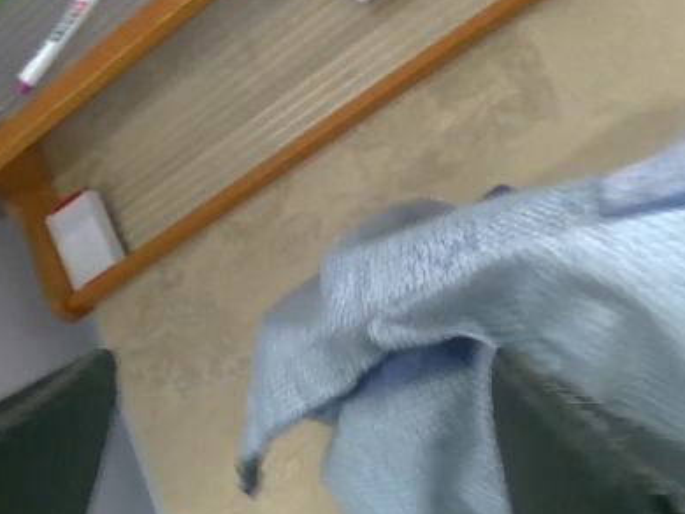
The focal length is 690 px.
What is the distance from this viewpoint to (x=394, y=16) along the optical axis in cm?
48.6

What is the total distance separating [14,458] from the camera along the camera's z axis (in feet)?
0.327

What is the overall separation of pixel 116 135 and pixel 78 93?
19.7 cm

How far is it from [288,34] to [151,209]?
177 millimetres

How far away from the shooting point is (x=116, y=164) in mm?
573

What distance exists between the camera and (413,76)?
45.5cm

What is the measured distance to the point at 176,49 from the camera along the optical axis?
0.563m

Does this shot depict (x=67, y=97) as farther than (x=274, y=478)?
No

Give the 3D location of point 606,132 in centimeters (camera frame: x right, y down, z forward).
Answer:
(16.1, -7.6, 41.5)

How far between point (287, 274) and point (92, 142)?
23.0 cm

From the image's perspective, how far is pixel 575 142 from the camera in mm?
423

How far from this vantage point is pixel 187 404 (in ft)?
1.678

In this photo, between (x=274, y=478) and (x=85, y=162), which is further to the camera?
(x=85, y=162)

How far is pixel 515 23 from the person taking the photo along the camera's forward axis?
1.471 ft

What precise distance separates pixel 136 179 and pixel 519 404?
49.1 centimetres

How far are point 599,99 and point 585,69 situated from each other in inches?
0.87

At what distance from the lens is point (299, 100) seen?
51.0 cm

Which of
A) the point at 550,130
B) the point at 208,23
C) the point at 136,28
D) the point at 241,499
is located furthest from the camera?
the point at 208,23

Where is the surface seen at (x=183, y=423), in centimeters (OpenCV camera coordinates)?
(-11.9, 12.4, 51.0)

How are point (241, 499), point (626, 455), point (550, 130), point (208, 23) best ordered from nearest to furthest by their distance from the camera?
point (626, 455), point (550, 130), point (241, 499), point (208, 23)

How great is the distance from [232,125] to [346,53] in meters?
0.105

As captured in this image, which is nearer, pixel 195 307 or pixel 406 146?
pixel 406 146

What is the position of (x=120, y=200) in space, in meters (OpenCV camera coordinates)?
(-0.185, -0.047, 0.567)
